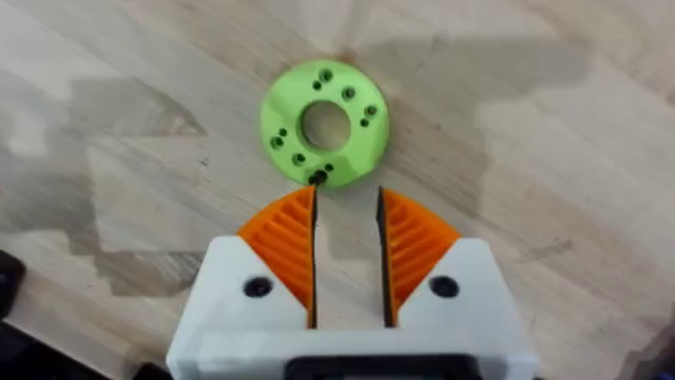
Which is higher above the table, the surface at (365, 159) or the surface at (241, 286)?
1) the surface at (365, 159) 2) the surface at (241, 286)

2

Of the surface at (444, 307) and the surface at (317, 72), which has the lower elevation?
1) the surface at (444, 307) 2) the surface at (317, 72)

2

